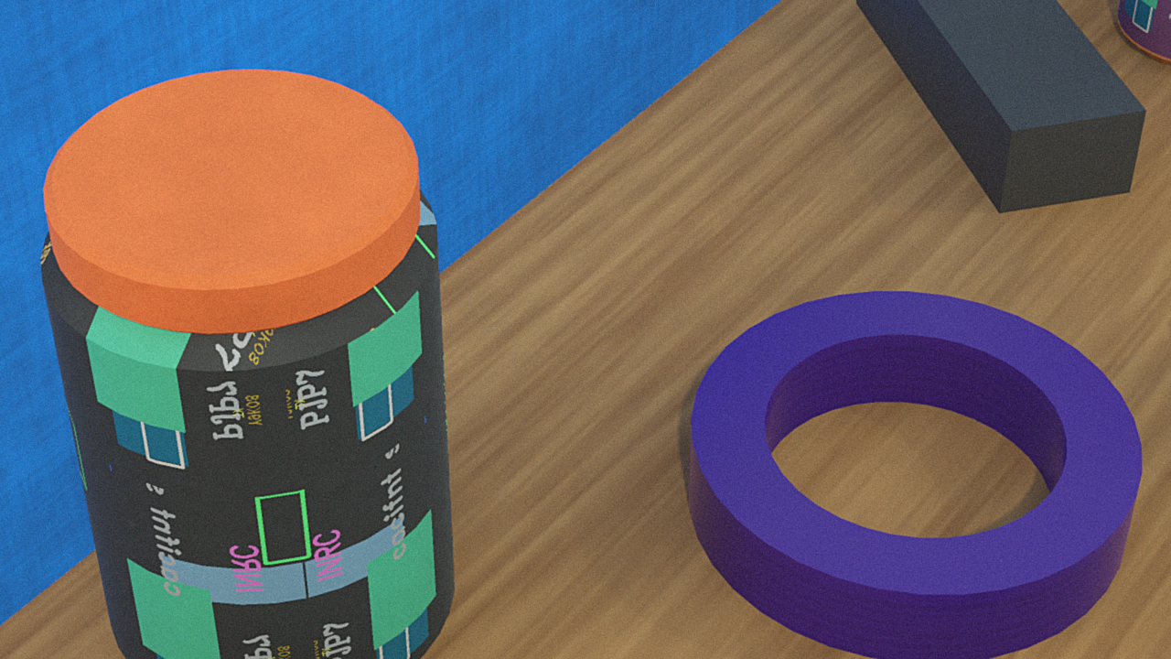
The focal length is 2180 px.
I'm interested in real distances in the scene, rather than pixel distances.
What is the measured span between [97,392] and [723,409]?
173mm

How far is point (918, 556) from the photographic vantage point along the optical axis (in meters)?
0.516

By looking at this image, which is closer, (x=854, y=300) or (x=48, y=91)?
(x=854, y=300)

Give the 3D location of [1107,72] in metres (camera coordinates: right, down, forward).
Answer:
(0.160, -0.078, 0.666)

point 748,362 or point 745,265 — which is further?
point 745,265

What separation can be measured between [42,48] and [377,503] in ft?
1.031

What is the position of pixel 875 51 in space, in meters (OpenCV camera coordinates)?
(0.097, -0.093, 0.731)

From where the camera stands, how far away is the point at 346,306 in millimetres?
441

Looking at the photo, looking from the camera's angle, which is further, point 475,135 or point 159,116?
point 475,135

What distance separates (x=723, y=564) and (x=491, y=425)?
0.269 feet

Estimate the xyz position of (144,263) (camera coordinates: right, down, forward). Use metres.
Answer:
(-0.087, -0.013, 0.427)

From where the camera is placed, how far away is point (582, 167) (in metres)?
0.678

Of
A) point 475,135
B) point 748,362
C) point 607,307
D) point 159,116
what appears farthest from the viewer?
point 475,135

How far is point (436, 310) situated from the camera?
0.470 meters

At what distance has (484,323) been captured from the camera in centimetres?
62.0

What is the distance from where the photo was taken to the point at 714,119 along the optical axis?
69.9 centimetres

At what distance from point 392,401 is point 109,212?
70 mm

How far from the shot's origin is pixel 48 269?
17.90 inches

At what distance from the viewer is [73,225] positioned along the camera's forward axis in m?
0.436

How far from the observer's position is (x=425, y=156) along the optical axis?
941mm

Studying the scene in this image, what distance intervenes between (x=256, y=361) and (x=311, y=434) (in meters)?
0.023

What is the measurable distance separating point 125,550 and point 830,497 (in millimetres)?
186

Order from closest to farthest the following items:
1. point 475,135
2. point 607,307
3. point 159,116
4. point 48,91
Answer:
point 159,116 → point 607,307 → point 48,91 → point 475,135
